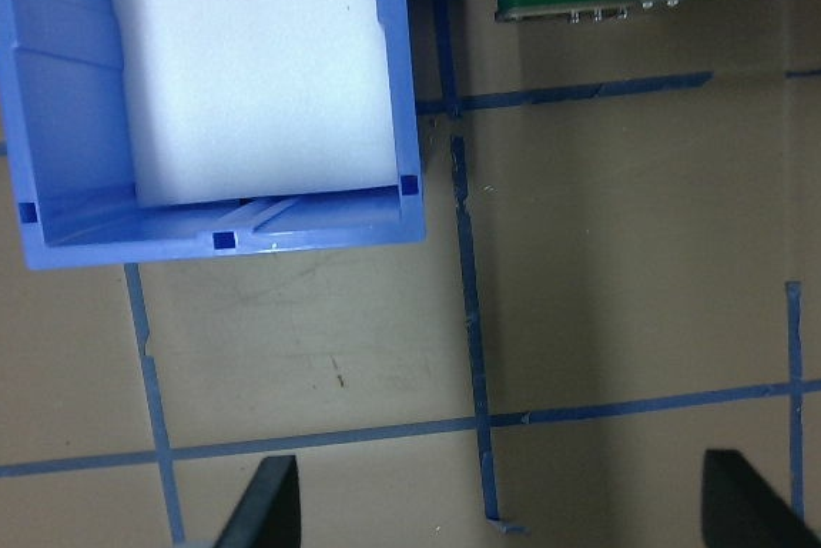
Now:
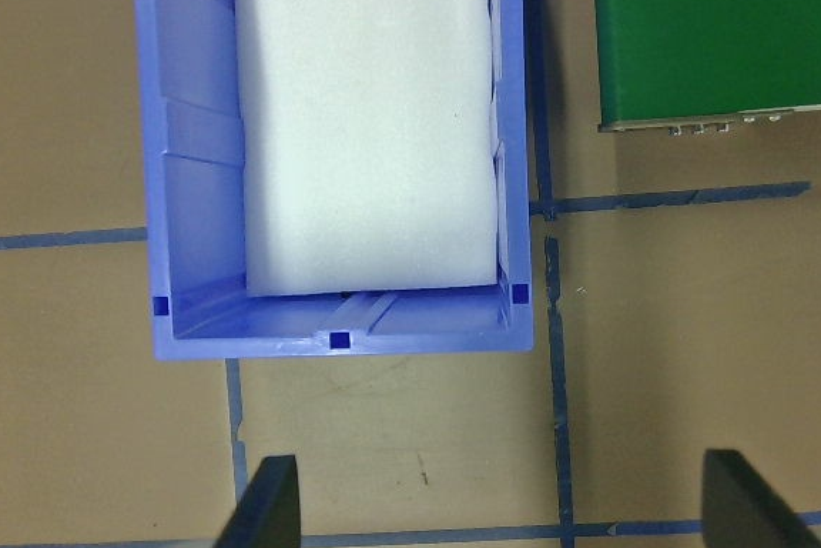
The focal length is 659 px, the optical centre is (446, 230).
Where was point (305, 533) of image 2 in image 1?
[225, 440]
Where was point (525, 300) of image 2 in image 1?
[414, 191]
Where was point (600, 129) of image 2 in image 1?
[497, 17]
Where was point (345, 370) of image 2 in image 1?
[252, 279]
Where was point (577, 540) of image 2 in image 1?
[493, 430]
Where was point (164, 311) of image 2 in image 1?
[32, 218]
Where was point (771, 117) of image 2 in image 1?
[669, 2]
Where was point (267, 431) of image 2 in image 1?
[176, 344]
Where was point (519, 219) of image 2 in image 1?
[405, 108]
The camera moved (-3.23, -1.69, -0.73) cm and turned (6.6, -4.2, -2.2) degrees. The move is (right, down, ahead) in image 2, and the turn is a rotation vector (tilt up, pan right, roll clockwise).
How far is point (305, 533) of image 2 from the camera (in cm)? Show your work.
In image 1: (225, 440)
Lens distortion: small
Without the rotation = (225, 440) rotated by (-6.6, 4.2, 2.2) degrees = (260, 513)
Disparity in x = 260 - 305 = -45 px
Pixels from centre = 260 - 446 = -186 px
Depth = (focal length * move right - pixels from centre * move ahead) / disparity = (659 * (-3.23) - (-186) * (-0.73)) / (-45) = (-2128.57 - 135.78) / (-45) = -2264.35 / (-45) = 50.3 cm
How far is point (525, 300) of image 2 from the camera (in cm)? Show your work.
In image 1: (414, 191)
Lens distortion: small
Without the rotation = (414, 191) rotated by (-6.6, 4.2, 2.2) degrees = (462, 267)
Disparity in x = 462 - 525 = -63 px
Pixels from centre = 462 - 446 = 16 px
Depth = (focal length * move right - pixels from centre * move ahead) / disparity = (659 * (-3.23) - 16 * (-0.73)) / (-63) = (-2128.57 - (-11.68)) / (-63) = -2116.89 / (-63) = 33.6 cm
